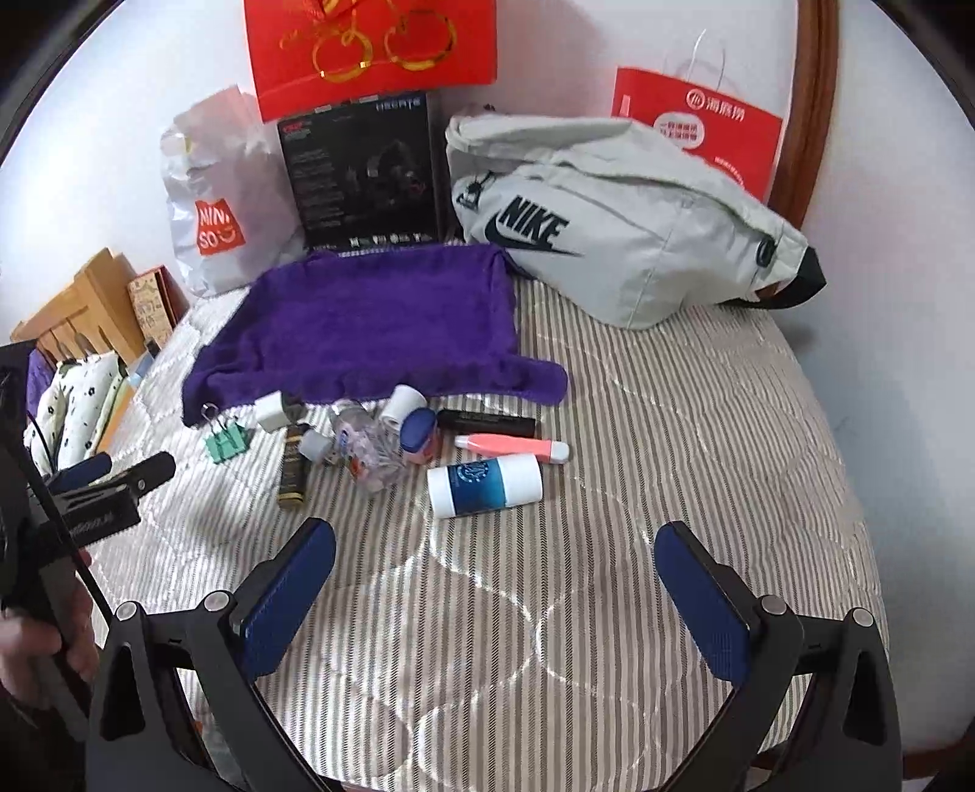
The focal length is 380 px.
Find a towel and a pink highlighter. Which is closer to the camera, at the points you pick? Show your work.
Towel: at (326, 328), depth: about 38.5 cm
Pink highlighter: at (553, 452), depth: about 28.0 cm
Compare the depths: 28.0 < 38.5
Closer: pink highlighter
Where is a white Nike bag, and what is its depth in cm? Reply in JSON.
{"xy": [597, 207], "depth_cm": 31.2}
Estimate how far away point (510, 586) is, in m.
0.229
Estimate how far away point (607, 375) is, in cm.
34.2
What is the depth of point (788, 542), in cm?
23.1
